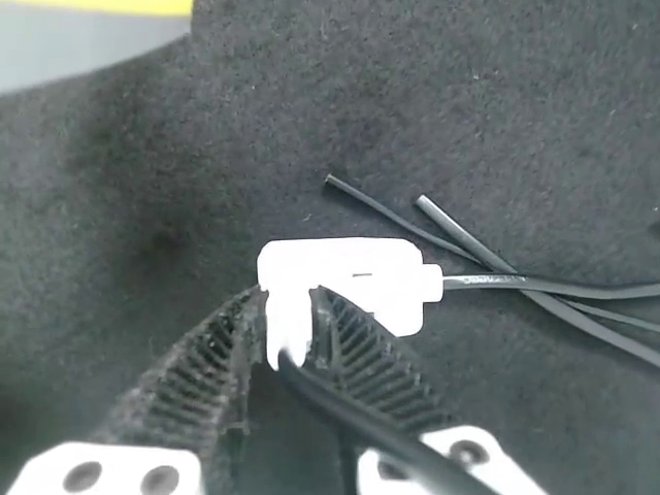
the white plug at <361, 272> z distance from camera = 0.140m.
lens-to-spot at <111, 336> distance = 0.154m.
the spot at <518, 241> observed depth = 0.161m.
